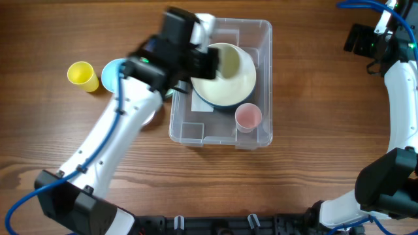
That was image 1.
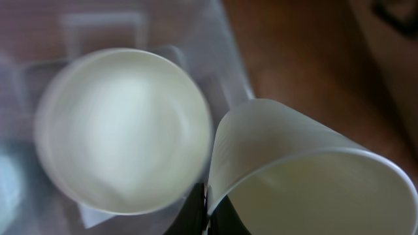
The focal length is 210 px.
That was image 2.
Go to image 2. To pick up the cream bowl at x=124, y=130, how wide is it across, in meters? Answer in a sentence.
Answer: Edge to edge, the cream bowl at x=124, y=130 spans 0.204m.
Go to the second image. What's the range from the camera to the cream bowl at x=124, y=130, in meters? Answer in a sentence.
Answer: The camera sees the cream bowl at x=124, y=130 at a depth of 0.303m.
